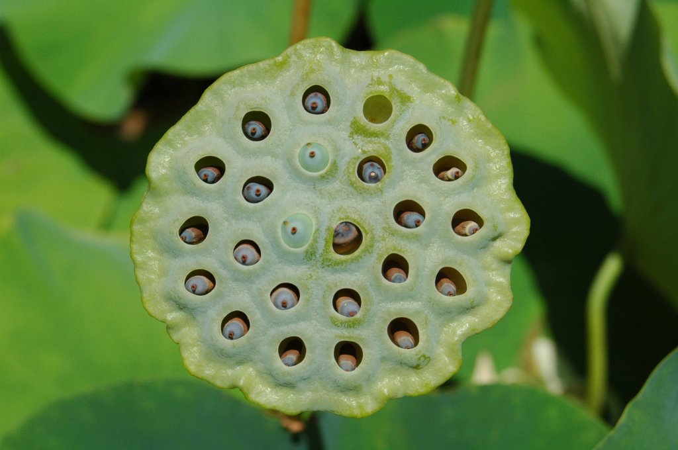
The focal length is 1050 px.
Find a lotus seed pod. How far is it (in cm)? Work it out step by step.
Position in the image: (330, 230)
Edge pixels: (142, 298), (508, 160)
Size in the image = √((508 - 142)² + (298 - 160)²) = 391 px
Physical size ≈ 10.9 cm
Depth = focal length · physical size / size in the image = 1050 · 10.9 / 391 = 29.3 cm
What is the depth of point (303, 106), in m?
0.29
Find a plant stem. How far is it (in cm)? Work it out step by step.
Position in the image: (600, 329)
Edge pixels: (593, 411), (611, 251)
Size in the image = √((611 - 593)² + (411 - 251)²) = 161 px
Physical size ≈ 6.4 cm
Depth = focal length · physical size / size in the image = 1050 · 6.4 / 161 = 41.7 cm
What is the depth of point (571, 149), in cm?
48.0
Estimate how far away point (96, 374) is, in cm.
43.0
